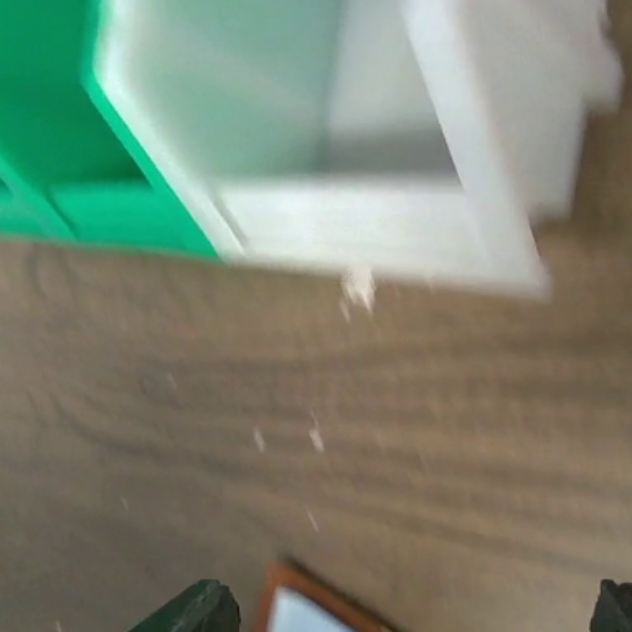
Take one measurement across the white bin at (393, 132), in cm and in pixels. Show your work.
Physical span ≈ 12.3 cm
Opposite edges: (141, 142), (581, 142)
Span in the image = 581 - 141 = 440 px
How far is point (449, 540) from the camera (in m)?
0.199
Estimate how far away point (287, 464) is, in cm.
24.6
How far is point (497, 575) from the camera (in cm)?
18.8
